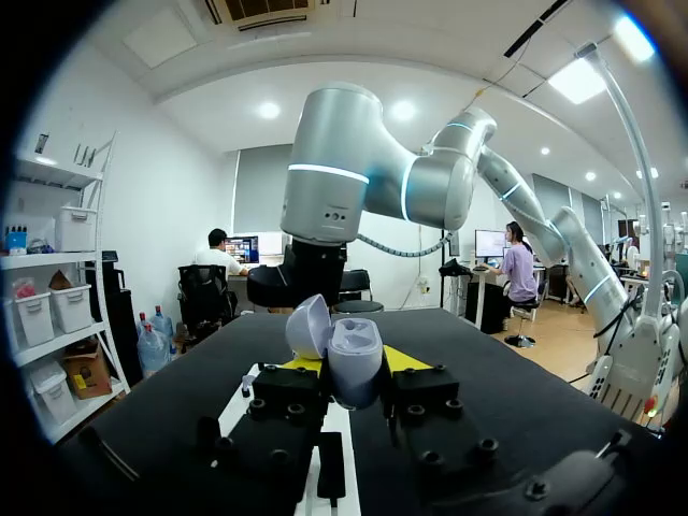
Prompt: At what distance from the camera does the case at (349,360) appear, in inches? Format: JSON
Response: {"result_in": 3.4}

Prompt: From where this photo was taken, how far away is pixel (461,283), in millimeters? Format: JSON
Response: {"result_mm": 2645}

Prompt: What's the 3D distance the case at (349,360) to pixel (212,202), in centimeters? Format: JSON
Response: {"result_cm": 335.0}

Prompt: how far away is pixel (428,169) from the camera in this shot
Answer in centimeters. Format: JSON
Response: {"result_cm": 23.7}

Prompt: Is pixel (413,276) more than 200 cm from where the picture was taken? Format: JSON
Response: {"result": true}

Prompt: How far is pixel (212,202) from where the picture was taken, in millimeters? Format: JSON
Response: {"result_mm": 2641}

